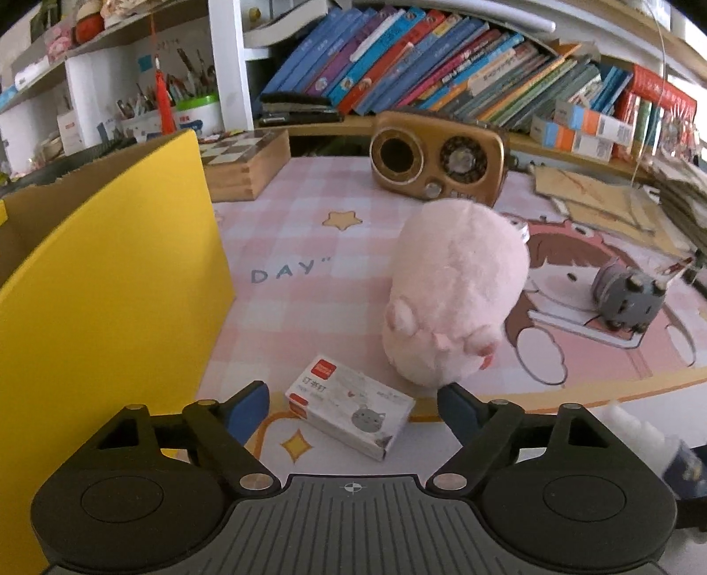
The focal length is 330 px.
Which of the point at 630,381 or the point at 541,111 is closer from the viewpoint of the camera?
the point at 630,381

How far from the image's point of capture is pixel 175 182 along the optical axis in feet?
0.435

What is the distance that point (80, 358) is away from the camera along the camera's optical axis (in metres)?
0.079

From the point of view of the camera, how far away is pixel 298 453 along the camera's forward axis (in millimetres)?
141

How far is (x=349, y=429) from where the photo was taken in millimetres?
135

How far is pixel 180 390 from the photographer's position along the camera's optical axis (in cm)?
14.7

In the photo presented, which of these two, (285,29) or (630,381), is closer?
(630,381)

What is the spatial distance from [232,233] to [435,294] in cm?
21.5

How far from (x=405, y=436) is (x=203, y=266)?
0.139 metres

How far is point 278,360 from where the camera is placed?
0.180 metres

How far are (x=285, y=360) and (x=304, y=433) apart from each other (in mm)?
46

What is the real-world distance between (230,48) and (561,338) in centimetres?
49.1

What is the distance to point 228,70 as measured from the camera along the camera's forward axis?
1.118 feet

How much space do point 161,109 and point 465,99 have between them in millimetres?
477

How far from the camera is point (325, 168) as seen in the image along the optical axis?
1.267 feet

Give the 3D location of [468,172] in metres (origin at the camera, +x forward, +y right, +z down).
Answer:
(0.268, 0.102, -0.119)

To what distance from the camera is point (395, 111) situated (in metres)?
0.274

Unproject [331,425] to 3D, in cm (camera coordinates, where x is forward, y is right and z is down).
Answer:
(13.9, -1.0, 5.3)

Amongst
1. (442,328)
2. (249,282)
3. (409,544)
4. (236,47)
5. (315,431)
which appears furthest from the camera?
(236,47)

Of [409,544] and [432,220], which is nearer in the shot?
[409,544]

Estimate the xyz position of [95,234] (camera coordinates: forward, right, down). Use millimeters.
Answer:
(86, -89, -24)

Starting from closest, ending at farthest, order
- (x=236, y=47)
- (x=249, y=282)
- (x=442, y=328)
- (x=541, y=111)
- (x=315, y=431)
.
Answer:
(x=442, y=328) < (x=315, y=431) < (x=249, y=282) < (x=236, y=47) < (x=541, y=111)

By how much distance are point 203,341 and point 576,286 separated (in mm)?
271
